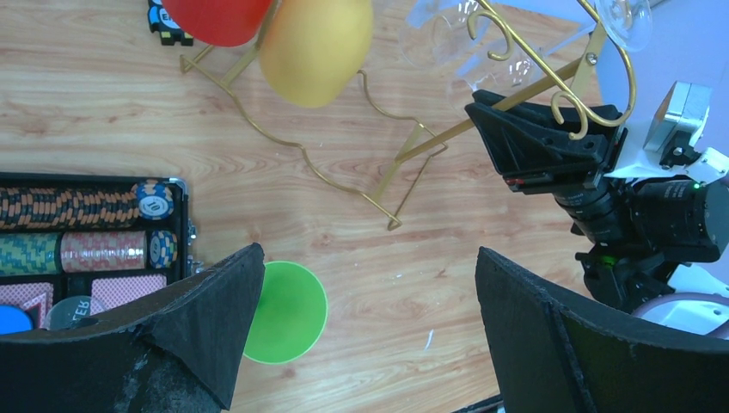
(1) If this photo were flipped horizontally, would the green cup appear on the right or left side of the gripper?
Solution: Right
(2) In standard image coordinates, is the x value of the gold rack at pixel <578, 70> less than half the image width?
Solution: No
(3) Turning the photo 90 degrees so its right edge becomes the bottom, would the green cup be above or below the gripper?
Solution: Above
